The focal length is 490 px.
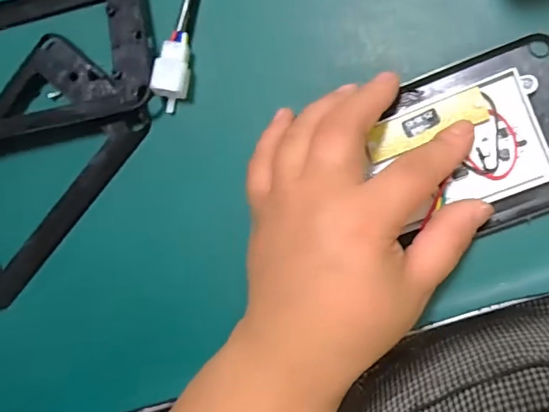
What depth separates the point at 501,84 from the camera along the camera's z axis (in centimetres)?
23.2

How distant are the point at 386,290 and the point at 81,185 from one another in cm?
19.9

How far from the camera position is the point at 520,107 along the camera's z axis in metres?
0.229

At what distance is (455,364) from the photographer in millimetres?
305

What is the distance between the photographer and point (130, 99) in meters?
0.297

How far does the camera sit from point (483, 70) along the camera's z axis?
0.789 feet

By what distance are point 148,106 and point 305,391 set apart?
0.604ft

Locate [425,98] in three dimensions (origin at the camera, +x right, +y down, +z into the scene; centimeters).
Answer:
(8.1, -5.8, 25.0)

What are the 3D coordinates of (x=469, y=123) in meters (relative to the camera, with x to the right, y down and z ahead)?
(0.099, -0.042, 0.232)

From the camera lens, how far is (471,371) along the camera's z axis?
0.951 feet

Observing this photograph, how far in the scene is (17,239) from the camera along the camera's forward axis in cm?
32.7

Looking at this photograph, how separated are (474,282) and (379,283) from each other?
73 mm

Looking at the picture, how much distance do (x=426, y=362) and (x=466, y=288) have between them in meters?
0.104

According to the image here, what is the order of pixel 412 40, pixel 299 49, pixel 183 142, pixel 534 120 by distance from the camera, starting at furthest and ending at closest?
pixel 183 142, pixel 299 49, pixel 412 40, pixel 534 120

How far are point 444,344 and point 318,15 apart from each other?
238 mm

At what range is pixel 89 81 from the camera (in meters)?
0.304

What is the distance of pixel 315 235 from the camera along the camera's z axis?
21.1 centimetres

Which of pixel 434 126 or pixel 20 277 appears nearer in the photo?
pixel 434 126

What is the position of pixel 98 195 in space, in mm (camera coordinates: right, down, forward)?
(-102, -7, 316)

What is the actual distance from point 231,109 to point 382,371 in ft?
0.709

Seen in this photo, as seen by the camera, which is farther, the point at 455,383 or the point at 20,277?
the point at 20,277

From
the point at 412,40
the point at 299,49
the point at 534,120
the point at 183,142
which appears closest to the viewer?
the point at 534,120
